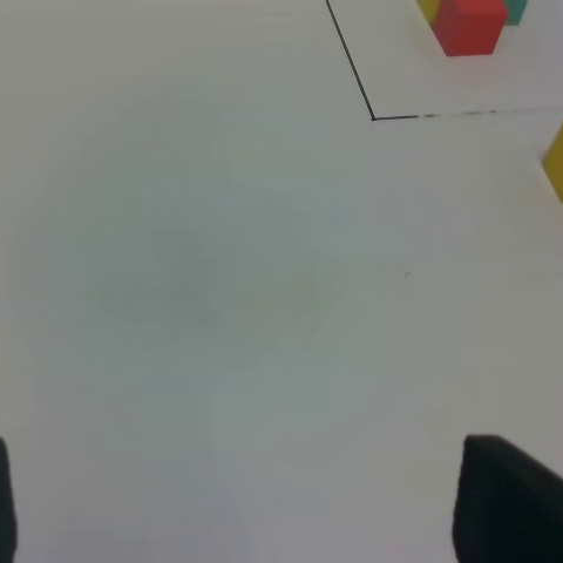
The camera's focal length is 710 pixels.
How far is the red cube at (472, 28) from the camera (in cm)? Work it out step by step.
Real size: about 5.7 cm
Edge pixels: (434, 28), (502, 28)
Size in pixels = 502 - 434 = 68 px
Depth = focal length * real size / size in pixels = 710 * 5.7 / 68 = 59.5 cm
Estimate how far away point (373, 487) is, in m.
0.36
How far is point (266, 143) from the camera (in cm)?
51.6
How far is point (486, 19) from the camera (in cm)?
57.3
